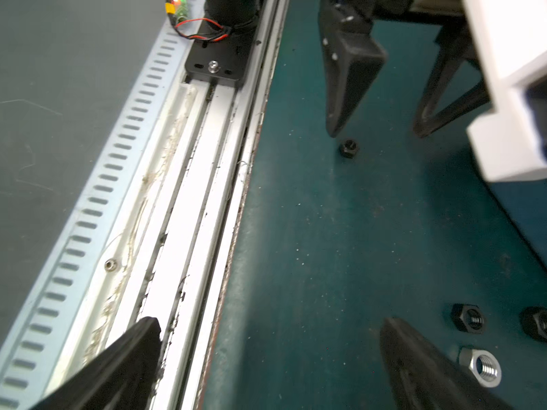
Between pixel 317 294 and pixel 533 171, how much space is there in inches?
6.16

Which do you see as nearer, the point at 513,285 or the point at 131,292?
the point at 131,292

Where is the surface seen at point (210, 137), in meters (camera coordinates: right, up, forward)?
(-0.070, 0.069, 0.248)

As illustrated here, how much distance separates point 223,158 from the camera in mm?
241

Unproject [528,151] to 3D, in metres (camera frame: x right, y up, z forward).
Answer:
(0.099, 0.020, 0.093)

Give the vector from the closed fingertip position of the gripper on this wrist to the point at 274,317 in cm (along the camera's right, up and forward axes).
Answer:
(0.3, -4.0, 10.2)

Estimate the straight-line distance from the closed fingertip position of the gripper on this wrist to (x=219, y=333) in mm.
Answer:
112

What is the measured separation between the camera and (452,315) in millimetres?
214

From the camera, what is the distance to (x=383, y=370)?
19.4 centimetres

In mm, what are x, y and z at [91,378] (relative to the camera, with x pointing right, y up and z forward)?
(-49, -44, 61)

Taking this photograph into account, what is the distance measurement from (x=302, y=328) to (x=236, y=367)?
0.198 ft

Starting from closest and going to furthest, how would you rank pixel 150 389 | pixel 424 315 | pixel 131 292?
pixel 150 389
pixel 131 292
pixel 424 315

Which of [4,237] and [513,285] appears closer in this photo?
[4,237]

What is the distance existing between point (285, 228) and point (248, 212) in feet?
0.131

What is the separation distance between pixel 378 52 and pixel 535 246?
251 mm

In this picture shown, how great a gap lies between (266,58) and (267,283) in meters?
0.262

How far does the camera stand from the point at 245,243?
216mm

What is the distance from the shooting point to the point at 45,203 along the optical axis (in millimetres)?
203

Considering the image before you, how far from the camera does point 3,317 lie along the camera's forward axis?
172mm

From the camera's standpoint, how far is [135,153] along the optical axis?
0.231 m

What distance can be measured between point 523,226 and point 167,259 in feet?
1.150

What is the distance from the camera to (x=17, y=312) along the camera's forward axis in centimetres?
17.4

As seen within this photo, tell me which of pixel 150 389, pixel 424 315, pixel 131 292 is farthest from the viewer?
pixel 424 315

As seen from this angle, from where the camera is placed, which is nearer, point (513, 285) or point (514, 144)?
point (514, 144)

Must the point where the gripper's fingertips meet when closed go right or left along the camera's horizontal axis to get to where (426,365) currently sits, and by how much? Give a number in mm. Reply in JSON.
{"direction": "right", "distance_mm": 49}

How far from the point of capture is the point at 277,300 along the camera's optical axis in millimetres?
203

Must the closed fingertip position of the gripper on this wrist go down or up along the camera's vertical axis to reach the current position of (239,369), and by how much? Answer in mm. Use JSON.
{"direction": "down", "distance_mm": 72}
